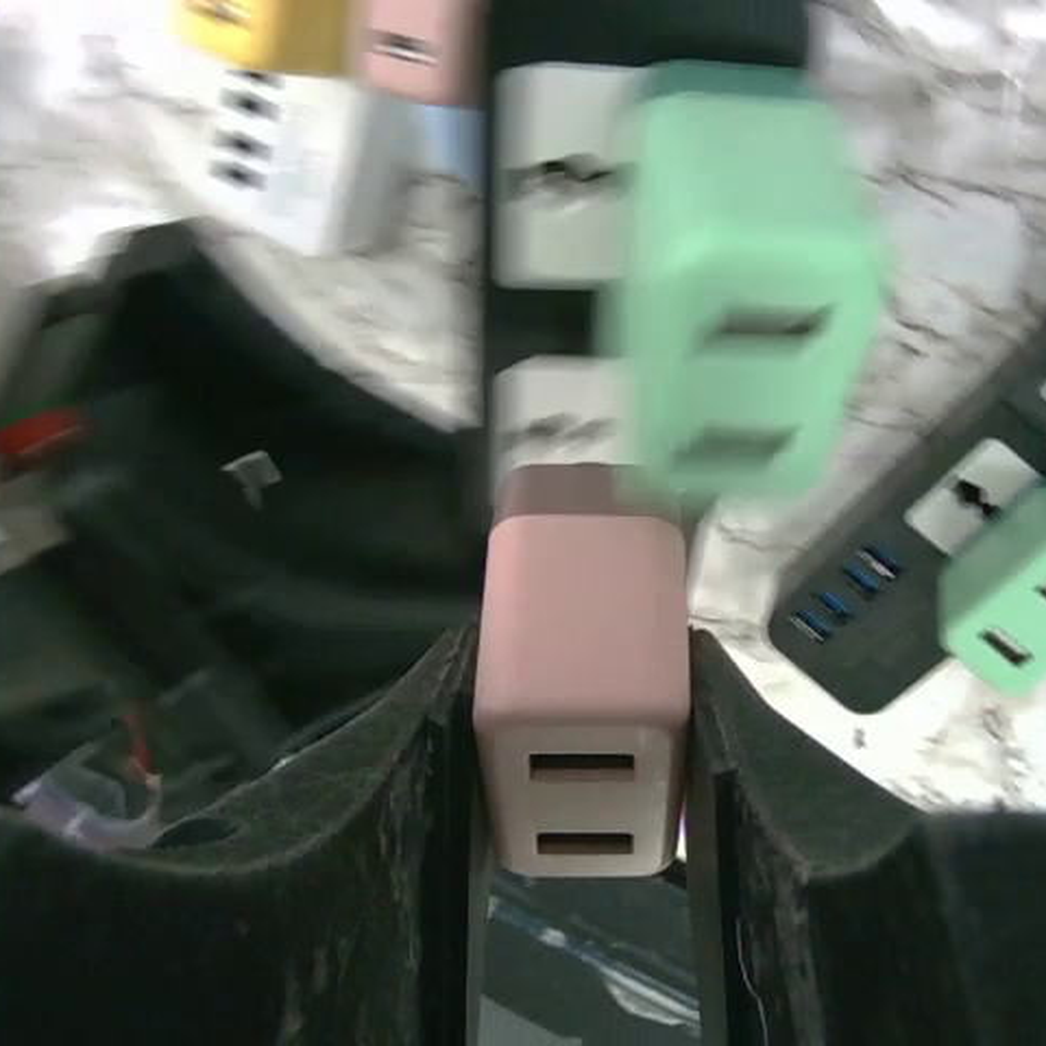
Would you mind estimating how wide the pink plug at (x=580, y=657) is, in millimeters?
25 mm
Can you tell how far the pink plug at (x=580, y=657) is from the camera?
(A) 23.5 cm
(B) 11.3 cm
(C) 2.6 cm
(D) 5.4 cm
(B) 11.3 cm
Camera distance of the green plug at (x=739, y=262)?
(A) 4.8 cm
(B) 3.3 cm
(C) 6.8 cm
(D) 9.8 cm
(D) 9.8 cm
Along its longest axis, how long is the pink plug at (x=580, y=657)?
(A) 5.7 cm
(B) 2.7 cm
(A) 5.7 cm
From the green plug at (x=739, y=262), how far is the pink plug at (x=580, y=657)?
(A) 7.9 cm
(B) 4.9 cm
(B) 4.9 cm
